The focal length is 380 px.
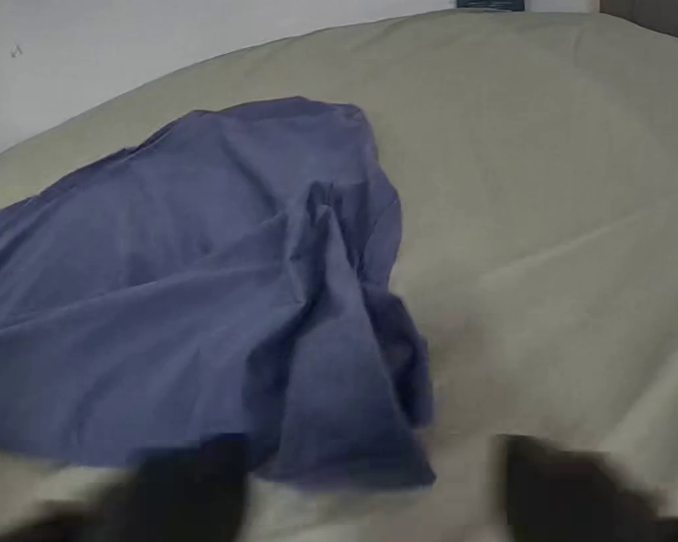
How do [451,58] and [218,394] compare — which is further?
[451,58]

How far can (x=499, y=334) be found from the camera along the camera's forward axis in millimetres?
175

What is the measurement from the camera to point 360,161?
0.987ft

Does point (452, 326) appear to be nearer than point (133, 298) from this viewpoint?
Yes

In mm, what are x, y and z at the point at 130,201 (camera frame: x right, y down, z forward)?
(-207, -68, 335)

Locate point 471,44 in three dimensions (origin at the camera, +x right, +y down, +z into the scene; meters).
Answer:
(0.186, -0.334, 0.463)

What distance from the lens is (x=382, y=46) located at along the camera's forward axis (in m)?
0.523

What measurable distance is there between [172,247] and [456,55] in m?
0.423

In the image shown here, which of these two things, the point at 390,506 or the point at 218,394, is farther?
the point at 218,394

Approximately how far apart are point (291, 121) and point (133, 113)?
0.437 meters

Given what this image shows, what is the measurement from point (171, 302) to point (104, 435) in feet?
0.333

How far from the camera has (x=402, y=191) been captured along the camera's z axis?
263 mm

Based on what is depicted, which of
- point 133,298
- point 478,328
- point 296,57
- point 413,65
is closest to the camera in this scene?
point 478,328

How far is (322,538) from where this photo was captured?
133 mm

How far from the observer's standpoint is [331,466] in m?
0.161

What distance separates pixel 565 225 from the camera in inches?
8.20

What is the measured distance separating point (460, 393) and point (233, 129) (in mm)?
337

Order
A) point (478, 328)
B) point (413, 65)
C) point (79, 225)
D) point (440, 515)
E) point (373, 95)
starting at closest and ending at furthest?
point (440, 515), point (478, 328), point (79, 225), point (373, 95), point (413, 65)

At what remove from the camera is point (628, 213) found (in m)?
0.200

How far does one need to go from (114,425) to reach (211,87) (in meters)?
0.555

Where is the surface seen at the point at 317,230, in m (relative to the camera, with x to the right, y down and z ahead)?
(-0.014, -0.026, 0.242)

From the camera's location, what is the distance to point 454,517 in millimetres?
127

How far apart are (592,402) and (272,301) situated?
0.184 meters
